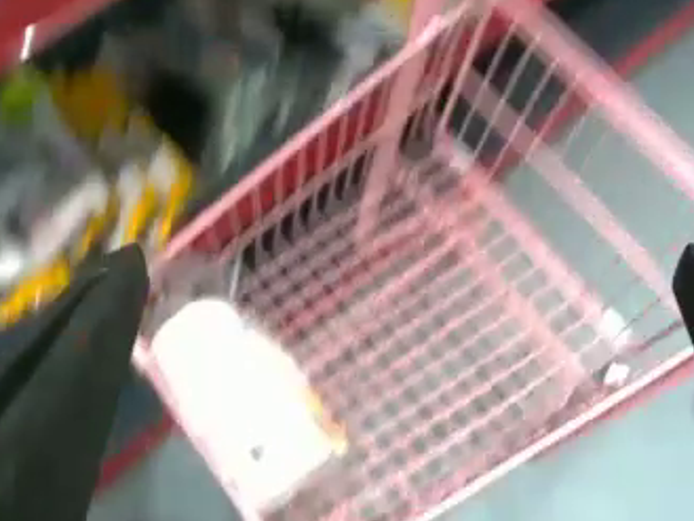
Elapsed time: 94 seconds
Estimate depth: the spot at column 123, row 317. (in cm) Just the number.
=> 12.4
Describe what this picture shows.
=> A blurry, tilted view of a pinkish-red wire basket or cart with a bright white object in one corner, colorful items off to the left, and dark gripper parts at the edges.
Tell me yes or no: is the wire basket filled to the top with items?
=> No, it's mostly empty.
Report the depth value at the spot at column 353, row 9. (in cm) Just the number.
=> 95.0
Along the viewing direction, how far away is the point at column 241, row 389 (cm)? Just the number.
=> 53.8
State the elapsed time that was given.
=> The elapsed time is 94 seconds.
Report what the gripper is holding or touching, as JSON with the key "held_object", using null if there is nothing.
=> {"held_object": null}
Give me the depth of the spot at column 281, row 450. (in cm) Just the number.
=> 52.1
